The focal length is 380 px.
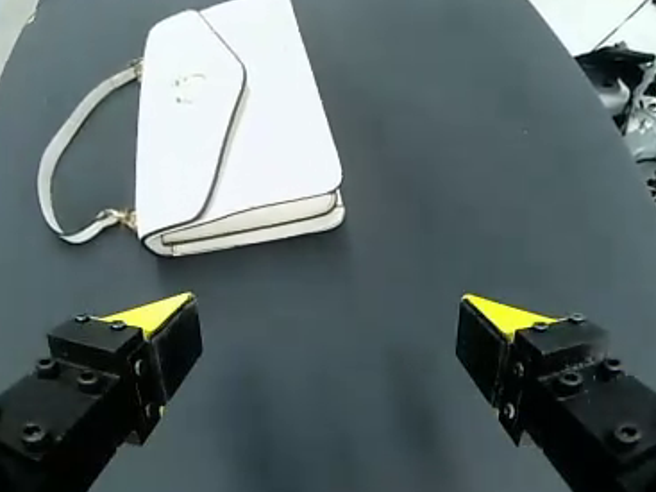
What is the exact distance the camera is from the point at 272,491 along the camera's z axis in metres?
0.214

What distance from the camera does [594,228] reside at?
0.274 m

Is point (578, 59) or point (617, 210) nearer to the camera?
point (617, 210)

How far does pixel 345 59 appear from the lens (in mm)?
320

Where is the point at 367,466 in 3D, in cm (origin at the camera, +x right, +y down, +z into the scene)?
(2.5, 14.9, 22.2)

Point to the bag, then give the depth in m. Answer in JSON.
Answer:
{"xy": [229, 120], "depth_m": 0.228}

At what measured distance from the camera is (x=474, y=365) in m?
0.102

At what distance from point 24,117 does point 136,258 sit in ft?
0.770

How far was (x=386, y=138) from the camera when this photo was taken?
0.295 m

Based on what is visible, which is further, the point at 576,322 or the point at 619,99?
the point at 619,99

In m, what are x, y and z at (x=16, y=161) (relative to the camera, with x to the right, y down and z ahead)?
(-0.312, -0.065, 0.278)

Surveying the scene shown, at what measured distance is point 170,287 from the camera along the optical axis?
0.254m

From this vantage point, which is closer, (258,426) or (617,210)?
(258,426)

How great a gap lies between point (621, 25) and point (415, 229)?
2452 millimetres

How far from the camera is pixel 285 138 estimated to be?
22.4 centimetres

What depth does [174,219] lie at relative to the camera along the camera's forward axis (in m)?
0.211

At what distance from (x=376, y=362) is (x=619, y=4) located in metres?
2.849

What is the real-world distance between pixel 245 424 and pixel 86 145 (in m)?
0.269
